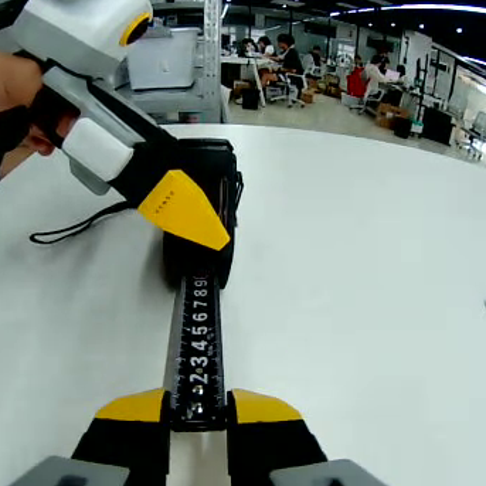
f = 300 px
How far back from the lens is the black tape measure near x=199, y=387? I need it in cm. 11.6 centimeters.
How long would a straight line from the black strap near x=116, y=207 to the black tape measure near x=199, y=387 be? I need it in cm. 20.6 centimeters.
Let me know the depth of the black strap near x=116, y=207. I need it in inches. 11.0 inches.
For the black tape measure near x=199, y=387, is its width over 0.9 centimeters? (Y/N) Y.
